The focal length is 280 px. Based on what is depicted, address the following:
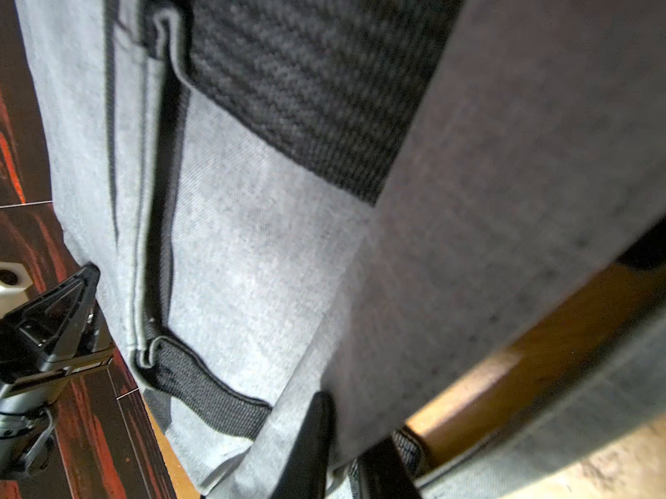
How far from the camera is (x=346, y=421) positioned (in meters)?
0.084

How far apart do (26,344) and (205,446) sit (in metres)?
0.210

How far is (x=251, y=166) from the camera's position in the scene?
78 mm

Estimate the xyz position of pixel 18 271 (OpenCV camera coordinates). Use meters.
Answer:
(-0.303, 0.020, 0.267)

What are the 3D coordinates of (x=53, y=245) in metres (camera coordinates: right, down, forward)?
(-0.520, -0.007, 0.515)

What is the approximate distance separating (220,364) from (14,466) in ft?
1.237

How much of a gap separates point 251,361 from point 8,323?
281mm

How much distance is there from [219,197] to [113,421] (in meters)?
0.882

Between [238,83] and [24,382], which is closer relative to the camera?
[238,83]

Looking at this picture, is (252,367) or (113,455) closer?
(252,367)

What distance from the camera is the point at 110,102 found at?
0.094 metres

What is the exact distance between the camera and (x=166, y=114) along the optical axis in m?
0.082

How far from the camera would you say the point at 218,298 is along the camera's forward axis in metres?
0.110

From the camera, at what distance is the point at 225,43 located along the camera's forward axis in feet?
0.214

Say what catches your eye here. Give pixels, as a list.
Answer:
- counter [508,367]
- grey hand strap [517,181]

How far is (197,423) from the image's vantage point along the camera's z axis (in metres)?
0.172

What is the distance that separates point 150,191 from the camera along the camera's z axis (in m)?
0.099

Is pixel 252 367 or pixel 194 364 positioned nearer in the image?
pixel 252 367
